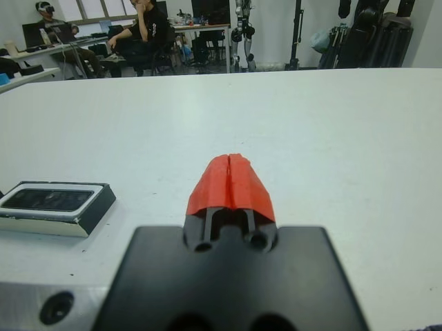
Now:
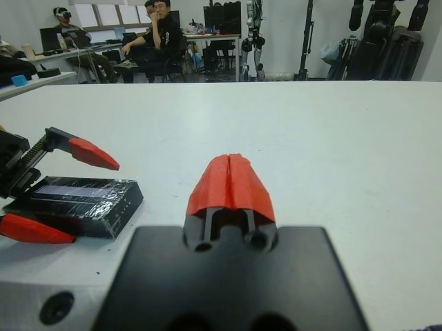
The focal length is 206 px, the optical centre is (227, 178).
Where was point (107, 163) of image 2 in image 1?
moved
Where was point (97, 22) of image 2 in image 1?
[82, 15]
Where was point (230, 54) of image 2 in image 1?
[220, 44]
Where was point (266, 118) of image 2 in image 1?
[253, 109]
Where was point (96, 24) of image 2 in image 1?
[80, 17]
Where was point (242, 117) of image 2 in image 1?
[228, 109]
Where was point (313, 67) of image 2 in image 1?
[304, 56]
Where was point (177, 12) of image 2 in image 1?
[163, 2]
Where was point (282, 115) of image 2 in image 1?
[268, 105]
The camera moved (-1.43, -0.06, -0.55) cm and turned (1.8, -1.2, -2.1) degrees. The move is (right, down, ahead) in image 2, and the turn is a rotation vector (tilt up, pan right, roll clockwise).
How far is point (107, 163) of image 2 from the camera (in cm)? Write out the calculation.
Same point in image 1: it moved, so can't triangulate
Depth: about 20.6 cm
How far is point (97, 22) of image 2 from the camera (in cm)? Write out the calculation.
Same point in image 1: (82, 15)
Lens distortion: too large to triangulate
Depth: about 303.8 cm
